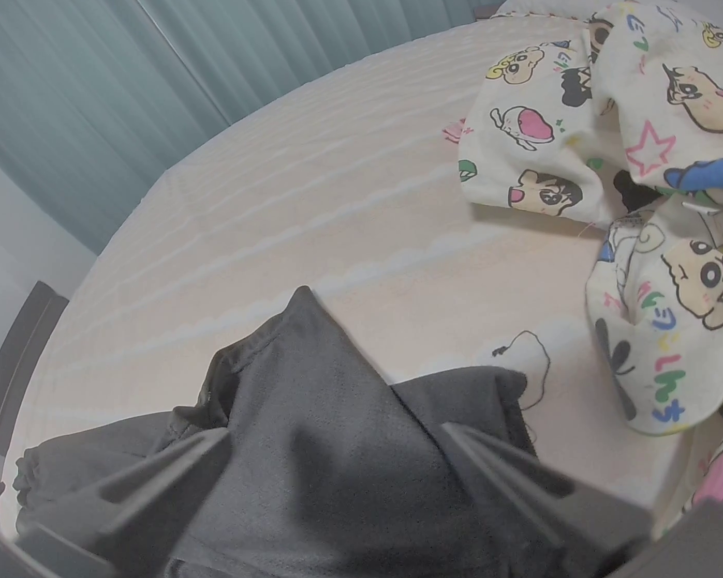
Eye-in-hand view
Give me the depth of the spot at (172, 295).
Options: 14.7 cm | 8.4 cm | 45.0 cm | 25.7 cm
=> 25.7 cm
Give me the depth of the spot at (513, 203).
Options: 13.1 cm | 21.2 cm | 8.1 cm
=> 13.1 cm
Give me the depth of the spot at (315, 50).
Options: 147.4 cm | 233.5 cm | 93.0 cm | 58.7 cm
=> 93.0 cm
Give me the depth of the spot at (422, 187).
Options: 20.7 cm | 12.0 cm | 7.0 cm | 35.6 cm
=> 20.7 cm
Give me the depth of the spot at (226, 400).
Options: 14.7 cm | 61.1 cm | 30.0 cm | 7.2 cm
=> 14.7 cm
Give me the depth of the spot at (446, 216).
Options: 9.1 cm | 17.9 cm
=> 17.9 cm
